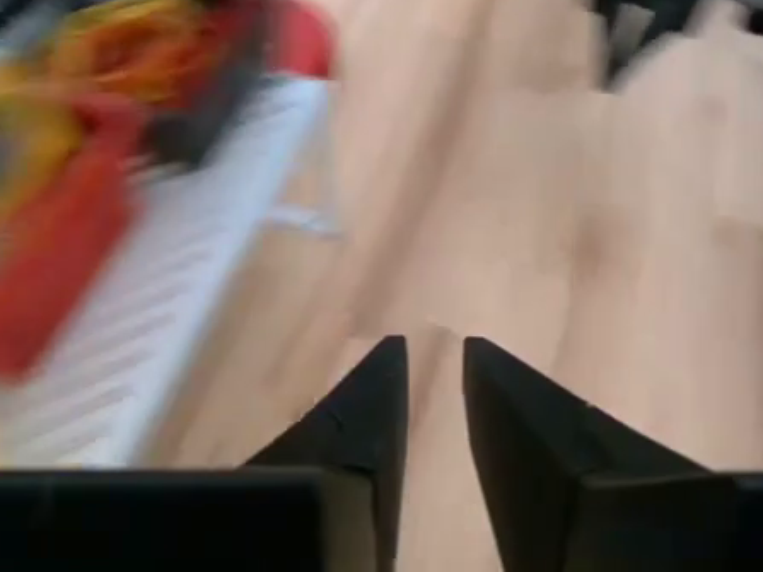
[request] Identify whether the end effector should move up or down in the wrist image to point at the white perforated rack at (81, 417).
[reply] The gripper should go down.
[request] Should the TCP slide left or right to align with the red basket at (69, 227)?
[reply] From what I can see, left.
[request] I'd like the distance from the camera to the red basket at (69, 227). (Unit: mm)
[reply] Maybe 196 millimeters.
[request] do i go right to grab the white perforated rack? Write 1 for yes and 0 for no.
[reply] 0
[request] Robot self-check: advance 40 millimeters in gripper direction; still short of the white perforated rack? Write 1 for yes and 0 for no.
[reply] 1
